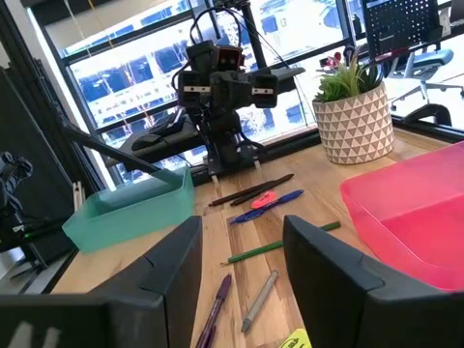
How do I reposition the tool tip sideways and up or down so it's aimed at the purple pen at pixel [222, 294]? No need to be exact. 4 millimeters left and 207 millimeters down
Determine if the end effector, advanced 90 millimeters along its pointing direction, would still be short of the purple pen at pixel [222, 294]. yes
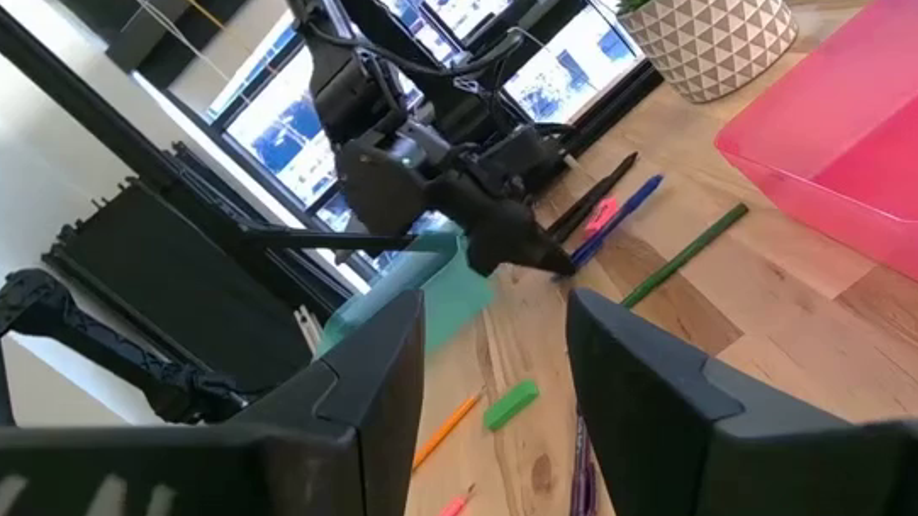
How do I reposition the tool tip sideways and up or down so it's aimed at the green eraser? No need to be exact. 44 millimeters right and 227 millimeters down
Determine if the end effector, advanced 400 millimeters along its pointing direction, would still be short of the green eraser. no
